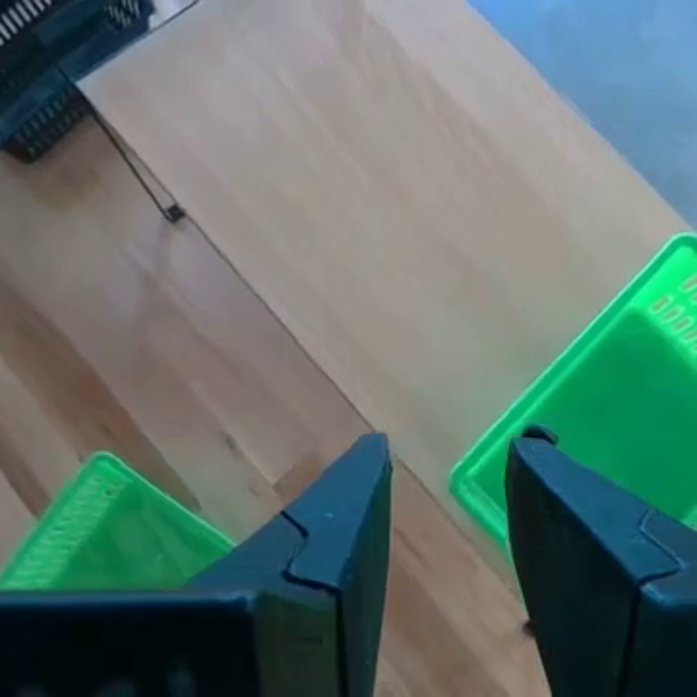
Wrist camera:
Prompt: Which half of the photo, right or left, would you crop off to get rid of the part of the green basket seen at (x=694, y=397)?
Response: right

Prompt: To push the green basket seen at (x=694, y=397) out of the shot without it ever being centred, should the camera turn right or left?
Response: left

